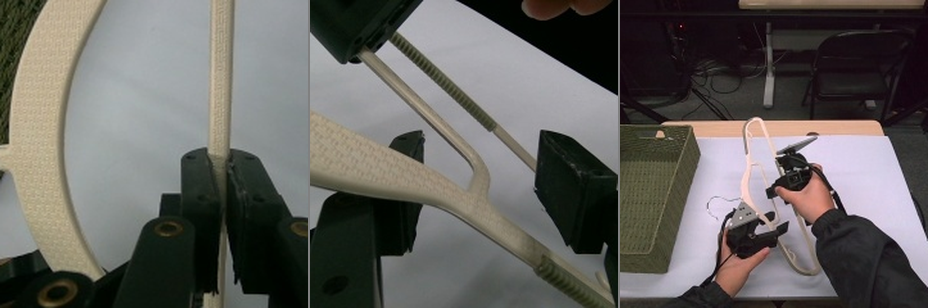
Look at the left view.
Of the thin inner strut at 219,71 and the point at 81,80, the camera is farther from the point at 81,80.
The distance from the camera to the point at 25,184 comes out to ninety-two millimetres.
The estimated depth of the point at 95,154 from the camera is two hundred eighty-one millimetres.
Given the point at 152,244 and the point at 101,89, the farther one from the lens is the point at 101,89.
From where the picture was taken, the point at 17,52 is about two hundred eighty-seven millimetres away.
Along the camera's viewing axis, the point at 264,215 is seventy-one millimetres out.
